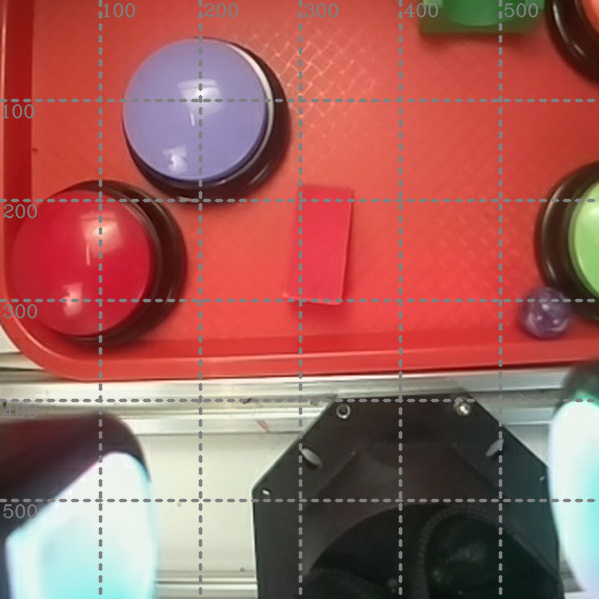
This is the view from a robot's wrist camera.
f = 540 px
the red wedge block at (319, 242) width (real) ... 2.9 cm
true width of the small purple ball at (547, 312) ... 2.5 cm
